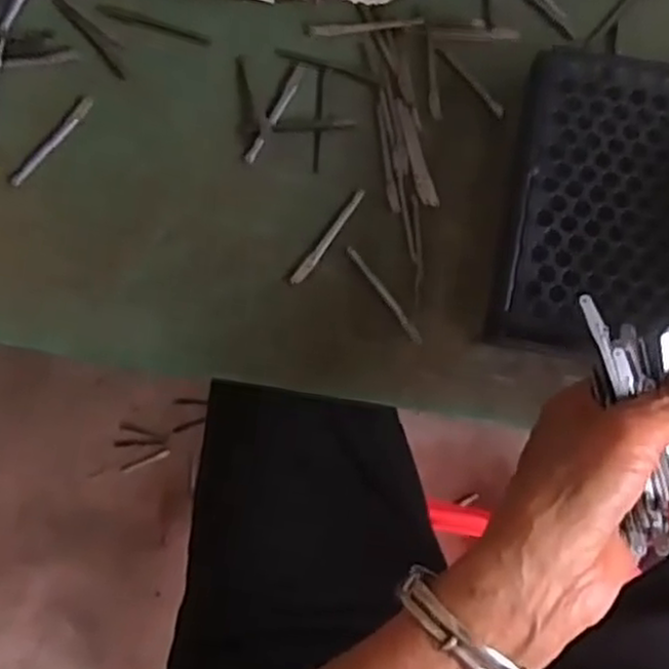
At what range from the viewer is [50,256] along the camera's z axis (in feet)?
1.48

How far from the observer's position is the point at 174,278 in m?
0.45

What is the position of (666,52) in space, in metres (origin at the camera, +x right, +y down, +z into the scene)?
(0.198, -0.168, 0.450)

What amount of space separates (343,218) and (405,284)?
5.4cm

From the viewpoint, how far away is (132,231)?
0.45 metres

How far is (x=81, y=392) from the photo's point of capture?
1028 mm

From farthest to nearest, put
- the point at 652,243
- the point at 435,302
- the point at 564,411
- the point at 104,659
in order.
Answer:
the point at 104,659, the point at 435,302, the point at 652,243, the point at 564,411

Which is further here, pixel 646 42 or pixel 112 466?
pixel 112 466

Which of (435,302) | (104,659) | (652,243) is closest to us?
(652,243)

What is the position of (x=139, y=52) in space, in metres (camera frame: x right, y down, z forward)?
(-0.118, -0.170, 0.471)

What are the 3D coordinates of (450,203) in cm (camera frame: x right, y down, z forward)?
(6.8, -7.6, 44.2)

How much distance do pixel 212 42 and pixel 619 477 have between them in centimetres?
34.7

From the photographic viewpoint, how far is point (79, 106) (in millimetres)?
464

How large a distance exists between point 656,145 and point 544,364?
130 mm

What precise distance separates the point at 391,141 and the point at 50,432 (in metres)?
0.75

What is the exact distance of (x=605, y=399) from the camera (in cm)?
30.8

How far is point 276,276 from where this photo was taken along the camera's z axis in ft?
1.45

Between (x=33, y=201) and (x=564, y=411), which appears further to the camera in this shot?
(x=33, y=201)

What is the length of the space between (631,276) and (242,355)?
0.21 metres

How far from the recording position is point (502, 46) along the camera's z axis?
45.7 centimetres

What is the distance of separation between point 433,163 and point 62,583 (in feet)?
2.68

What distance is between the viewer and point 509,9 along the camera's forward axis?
46.0 cm

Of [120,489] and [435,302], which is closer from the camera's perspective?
[435,302]
